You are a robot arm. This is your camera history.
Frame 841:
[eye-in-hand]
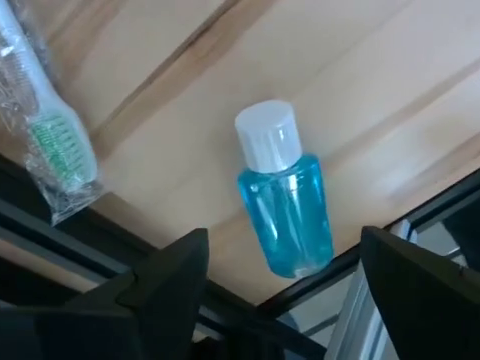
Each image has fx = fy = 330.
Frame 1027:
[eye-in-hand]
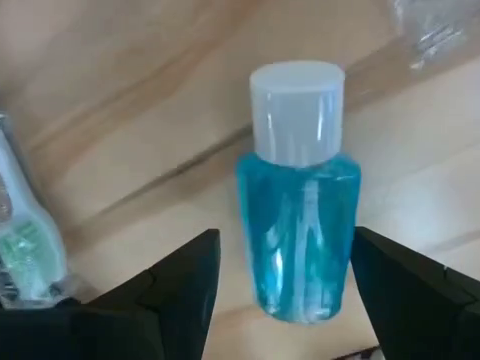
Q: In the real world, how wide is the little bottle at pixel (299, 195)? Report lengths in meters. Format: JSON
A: {"answer_m": 0.035}
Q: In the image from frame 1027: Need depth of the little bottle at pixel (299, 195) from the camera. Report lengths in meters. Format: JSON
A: {"answer_m": 0.086}
